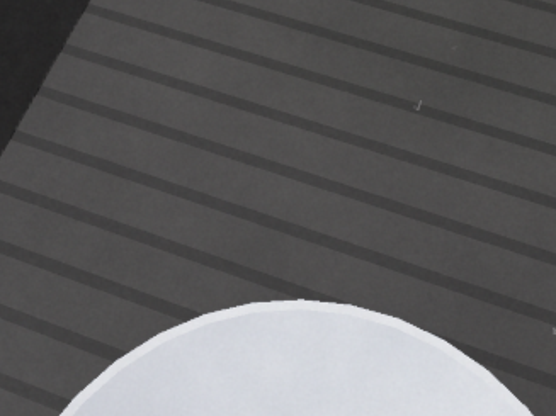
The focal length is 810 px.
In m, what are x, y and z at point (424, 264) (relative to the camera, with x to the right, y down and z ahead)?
(0.056, 0.021, 0.308)

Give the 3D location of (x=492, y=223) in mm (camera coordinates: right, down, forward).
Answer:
(83, 6, 313)

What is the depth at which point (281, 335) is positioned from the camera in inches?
10.26

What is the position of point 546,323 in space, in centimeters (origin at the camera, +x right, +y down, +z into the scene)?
(9.9, 4.2, 29.7)

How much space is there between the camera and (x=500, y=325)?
298 mm

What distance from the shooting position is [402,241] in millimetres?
312

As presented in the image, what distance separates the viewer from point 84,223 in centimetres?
32.0

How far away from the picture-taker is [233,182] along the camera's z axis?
0.32 meters

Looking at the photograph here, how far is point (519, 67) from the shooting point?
13.32 inches

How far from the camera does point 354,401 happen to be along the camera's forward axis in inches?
10.70

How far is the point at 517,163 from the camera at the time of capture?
0.32m

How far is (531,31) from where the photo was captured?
345 millimetres
